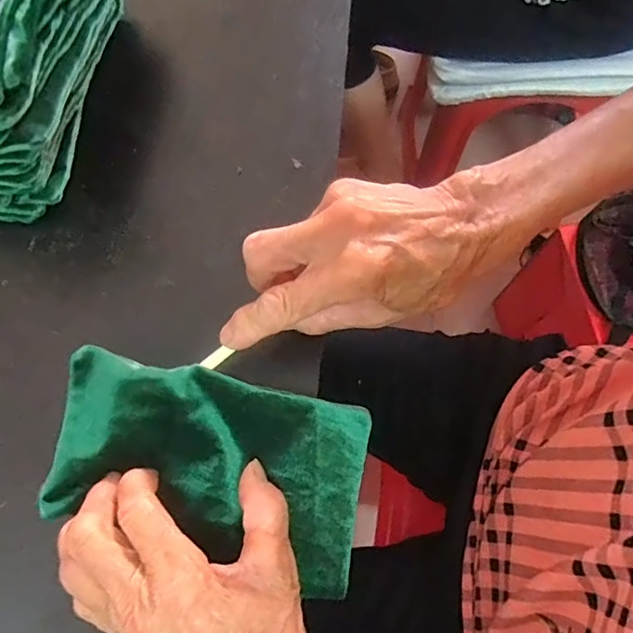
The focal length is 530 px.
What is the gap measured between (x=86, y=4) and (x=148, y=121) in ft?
0.238

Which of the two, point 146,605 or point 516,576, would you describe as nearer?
point 146,605

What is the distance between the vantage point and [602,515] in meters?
0.296

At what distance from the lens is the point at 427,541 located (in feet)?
1.630

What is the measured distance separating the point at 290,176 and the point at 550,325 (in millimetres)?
698

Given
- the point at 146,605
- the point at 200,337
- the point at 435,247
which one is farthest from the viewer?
the point at 200,337

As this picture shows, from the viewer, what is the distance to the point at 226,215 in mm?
331

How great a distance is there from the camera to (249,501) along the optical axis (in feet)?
0.849

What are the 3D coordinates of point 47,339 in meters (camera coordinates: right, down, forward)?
(-0.162, 0.014, 0.319)

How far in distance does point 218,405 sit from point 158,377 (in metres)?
0.035

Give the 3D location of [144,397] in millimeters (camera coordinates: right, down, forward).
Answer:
(-87, 41, 266)

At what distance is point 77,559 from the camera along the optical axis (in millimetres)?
233

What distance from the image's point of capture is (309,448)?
0.278m

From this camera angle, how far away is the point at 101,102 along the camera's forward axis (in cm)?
35.8

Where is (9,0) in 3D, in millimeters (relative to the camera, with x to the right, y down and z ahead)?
(-162, -167, 278)

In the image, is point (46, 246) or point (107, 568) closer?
point (107, 568)

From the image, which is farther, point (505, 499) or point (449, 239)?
point (505, 499)

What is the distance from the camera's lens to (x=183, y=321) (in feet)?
1.043

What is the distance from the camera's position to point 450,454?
510 mm

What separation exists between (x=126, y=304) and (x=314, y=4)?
10.05 inches

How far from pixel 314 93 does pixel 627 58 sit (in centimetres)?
55.3

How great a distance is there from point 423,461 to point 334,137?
12.76 inches

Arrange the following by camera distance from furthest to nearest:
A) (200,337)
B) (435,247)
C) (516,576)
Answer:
(516,576) → (200,337) → (435,247)
